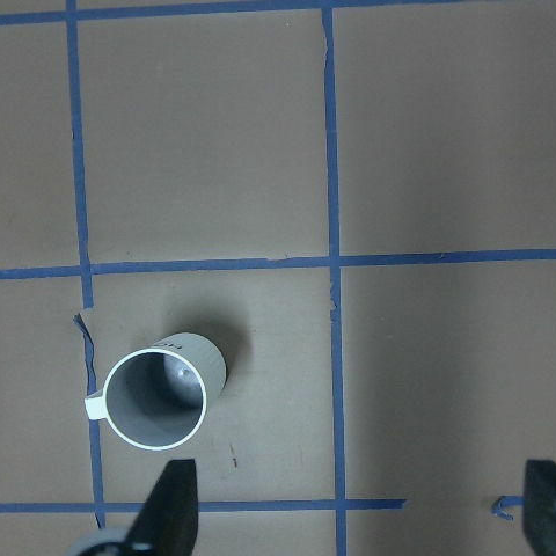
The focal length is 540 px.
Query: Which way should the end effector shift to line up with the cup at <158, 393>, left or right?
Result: left
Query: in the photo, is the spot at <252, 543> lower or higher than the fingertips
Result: lower
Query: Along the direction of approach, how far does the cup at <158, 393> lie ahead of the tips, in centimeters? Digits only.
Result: 34.3
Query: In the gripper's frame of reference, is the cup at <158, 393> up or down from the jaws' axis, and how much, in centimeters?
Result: 9.0 down
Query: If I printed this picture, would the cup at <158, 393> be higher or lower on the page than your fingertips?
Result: higher
